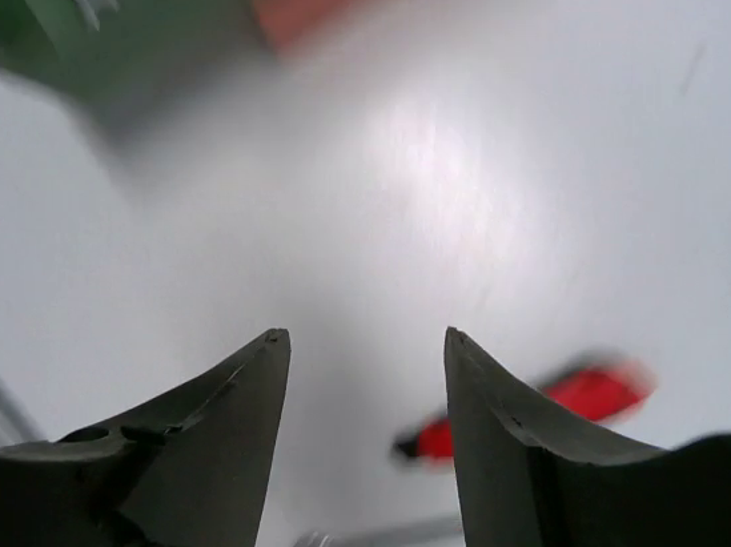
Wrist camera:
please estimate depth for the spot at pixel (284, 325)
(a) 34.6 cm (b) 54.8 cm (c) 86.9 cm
(a)

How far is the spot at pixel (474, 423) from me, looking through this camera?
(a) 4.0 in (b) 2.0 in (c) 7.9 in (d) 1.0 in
(a)

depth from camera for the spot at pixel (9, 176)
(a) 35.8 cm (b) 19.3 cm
(a)

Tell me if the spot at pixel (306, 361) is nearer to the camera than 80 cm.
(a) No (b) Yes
(b)

